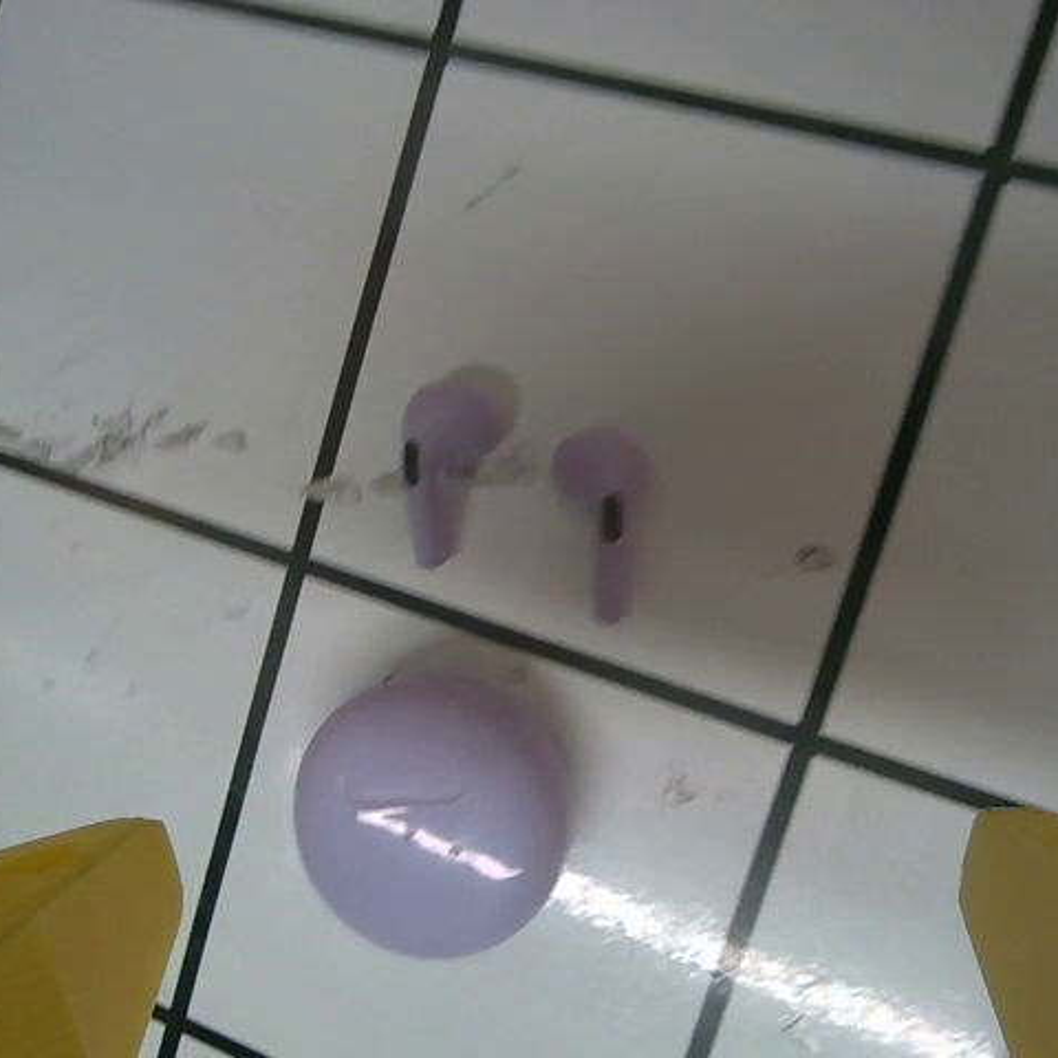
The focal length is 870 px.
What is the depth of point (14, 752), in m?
0.186
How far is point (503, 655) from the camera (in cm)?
16.2
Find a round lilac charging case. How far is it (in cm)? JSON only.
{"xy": [428, 787], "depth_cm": 14.9}
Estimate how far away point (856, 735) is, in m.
0.148
